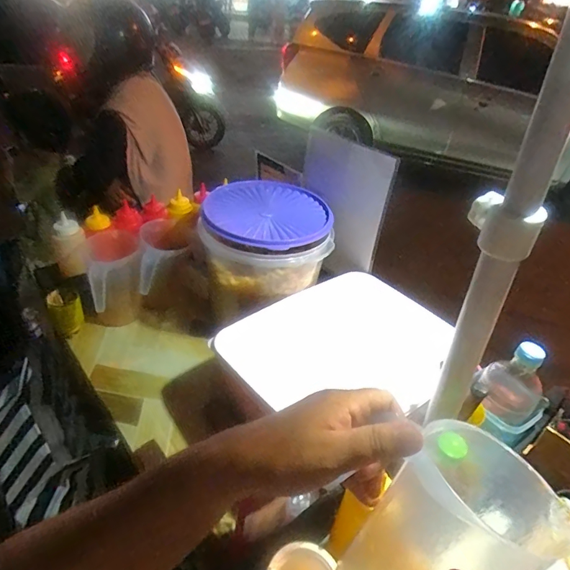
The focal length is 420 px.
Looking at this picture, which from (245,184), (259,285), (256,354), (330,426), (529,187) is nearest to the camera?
(330,426)

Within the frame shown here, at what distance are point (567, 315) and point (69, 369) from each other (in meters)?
2.378

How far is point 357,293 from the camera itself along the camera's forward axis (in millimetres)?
806

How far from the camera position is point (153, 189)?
1.223 metres

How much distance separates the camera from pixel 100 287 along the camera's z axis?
74.8cm

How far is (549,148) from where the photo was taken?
1.008 ft

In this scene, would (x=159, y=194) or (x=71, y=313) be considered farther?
(x=159, y=194)

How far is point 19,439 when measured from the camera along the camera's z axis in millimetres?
807

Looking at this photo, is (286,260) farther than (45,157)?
No

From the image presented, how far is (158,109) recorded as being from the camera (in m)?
1.102

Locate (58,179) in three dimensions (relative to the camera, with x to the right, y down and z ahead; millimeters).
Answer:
(-740, -345, 1377)

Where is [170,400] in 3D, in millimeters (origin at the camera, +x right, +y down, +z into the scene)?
(-199, 201, 740)

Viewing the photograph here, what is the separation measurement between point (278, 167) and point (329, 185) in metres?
0.144

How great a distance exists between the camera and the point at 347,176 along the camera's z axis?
2.704ft

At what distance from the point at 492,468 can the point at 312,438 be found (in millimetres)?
340

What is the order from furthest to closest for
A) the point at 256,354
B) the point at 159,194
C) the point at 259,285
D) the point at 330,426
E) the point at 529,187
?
the point at 159,194 > the point at 259,285 > the point at 256,354 > the point at 529,187 > the point at 330,426

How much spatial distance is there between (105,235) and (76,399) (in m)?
0.342

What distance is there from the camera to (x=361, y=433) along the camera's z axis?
284 mm

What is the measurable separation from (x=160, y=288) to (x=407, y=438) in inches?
25.80

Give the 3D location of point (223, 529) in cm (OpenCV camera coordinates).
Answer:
(-8.2, 32.7, 57.2)

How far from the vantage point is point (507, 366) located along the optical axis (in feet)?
1.886

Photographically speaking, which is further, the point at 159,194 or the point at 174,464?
the point at 159,194

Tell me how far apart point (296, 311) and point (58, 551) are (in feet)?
1.676
